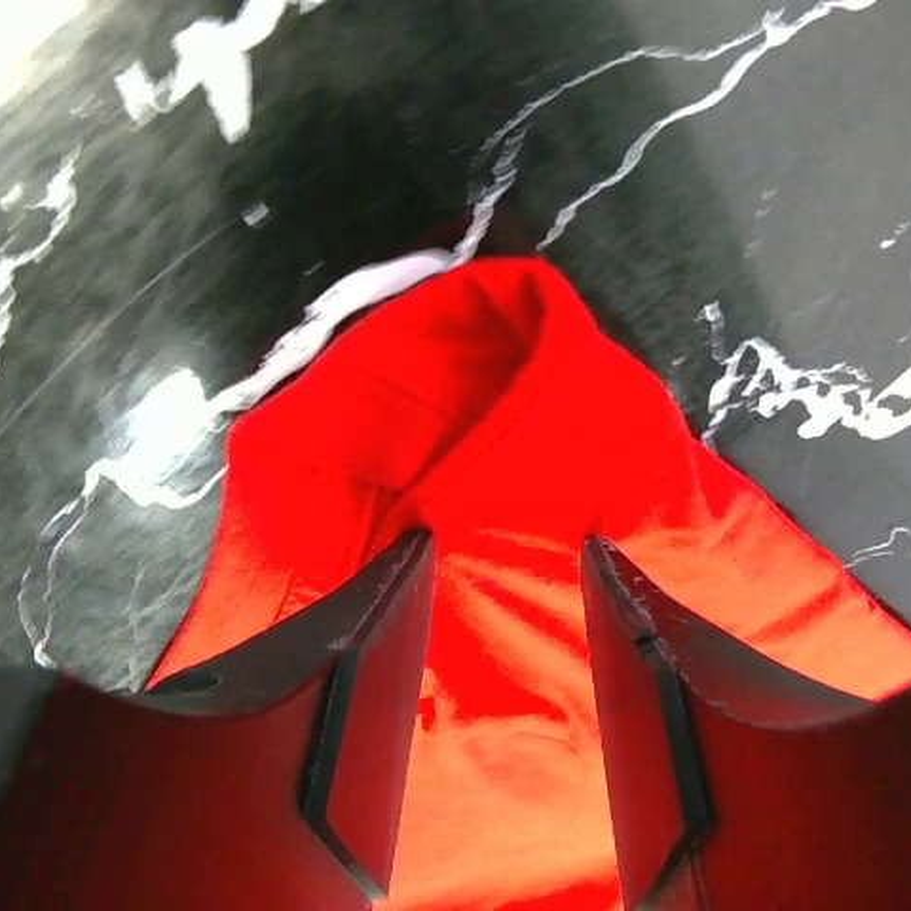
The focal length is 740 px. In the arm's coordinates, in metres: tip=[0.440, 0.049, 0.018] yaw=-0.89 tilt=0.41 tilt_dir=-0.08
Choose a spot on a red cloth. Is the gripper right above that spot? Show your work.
Red cloth: pixel (477, 416)
Where the gripper would land: (494, 539)
Offset right in the picture ≈ -0.002 m
Offset up in the picture ≈ 0.030 m
Picture right, in the arm's axes = (cos(yaw), sin(yaw)) = (cos(-0.89), sin(-0.89)) = (0.629, -0.777)
Picture up, in the arm's axes = (-sin(yaw), cos(yaw)) = (0.777, 0.629)
Move = offset right × picture right + offset up × picture up = -0.002 × (0.629, -0.777) + 0.030 × (0.777, 0.629) = (0.022, 0.020) m
Target = tip + move = (0.440, 0.049) + (0.022, 0.020) = (0.462, 0.069) m
Length of the move = √(0.022² + 0.020²) = 0.030 m
Lined up (within 0.02 m)? 0.030 ≥ 0.02, so no
